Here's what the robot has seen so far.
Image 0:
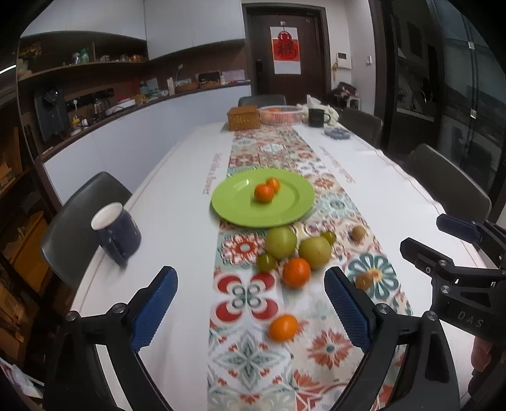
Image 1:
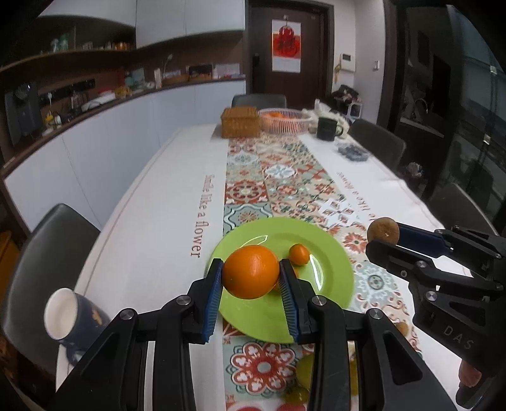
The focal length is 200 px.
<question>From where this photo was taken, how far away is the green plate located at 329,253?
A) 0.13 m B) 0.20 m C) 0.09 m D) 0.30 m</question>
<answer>D</answer>
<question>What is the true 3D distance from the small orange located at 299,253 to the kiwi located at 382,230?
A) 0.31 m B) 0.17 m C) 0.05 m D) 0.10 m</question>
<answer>B</answer>
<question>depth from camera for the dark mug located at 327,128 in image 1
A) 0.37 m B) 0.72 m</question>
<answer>B</answer>
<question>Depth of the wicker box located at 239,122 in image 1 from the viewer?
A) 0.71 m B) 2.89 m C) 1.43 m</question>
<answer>A</answer>
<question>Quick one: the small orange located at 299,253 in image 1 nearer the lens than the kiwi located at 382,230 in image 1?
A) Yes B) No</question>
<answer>B</answer>
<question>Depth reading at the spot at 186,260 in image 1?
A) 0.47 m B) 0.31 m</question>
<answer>B</answer>
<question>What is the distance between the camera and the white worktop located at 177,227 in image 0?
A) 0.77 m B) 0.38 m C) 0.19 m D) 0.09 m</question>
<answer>B</answer>
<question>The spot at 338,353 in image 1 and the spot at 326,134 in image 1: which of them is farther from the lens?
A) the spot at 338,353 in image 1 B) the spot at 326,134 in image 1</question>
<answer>B</answer>
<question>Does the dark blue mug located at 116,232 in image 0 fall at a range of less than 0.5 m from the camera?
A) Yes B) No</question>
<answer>A</answer>
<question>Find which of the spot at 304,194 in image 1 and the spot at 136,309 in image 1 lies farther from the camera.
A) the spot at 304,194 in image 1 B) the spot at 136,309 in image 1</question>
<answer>A</answer>
